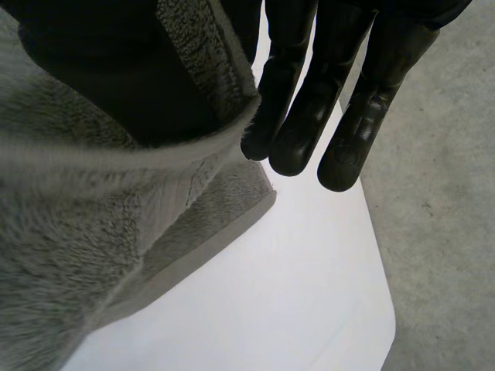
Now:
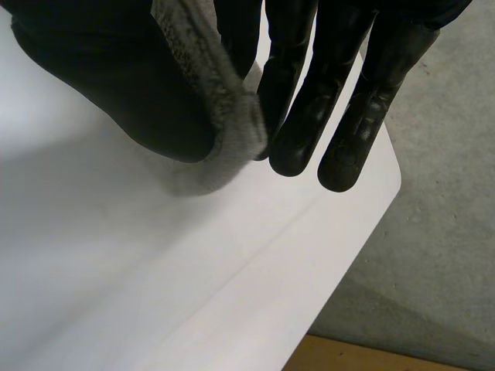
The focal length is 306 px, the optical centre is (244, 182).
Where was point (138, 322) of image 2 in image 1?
out of view
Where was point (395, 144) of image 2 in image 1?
[391, 281]
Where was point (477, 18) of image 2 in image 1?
[485, 172]
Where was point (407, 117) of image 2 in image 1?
[406, 256]
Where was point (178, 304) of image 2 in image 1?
out of view
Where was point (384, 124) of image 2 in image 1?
[379, 258]
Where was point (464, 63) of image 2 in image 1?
[471, 213]
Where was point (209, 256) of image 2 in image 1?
out of view
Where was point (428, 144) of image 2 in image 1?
[428, 290]
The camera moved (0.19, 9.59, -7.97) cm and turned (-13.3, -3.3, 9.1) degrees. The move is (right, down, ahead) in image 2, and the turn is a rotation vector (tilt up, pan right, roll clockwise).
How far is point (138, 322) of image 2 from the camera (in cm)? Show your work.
In image 1: out of view, so can't triangulate
Depth by eye: about 25.9 cm
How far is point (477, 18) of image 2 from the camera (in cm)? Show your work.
In image 1: (485, 172)
Lens distortion: small
Without the rotation = (485, 172) rotated by (13.3, 3.3, -9.1) degrees = (518, 53)
Parallax in x = 518 - 477 = 41 px
Pixels from centre = 518 - 244 = 274 px
Depth = (focal length * move right - pixels from centre * move ahead) / parallax = (306 * 0.19 - 274 * (-7.97)) / 41 = (58.14 - (-2183.78)) / 41 = 2241.92 / 41 = 54.7 cm
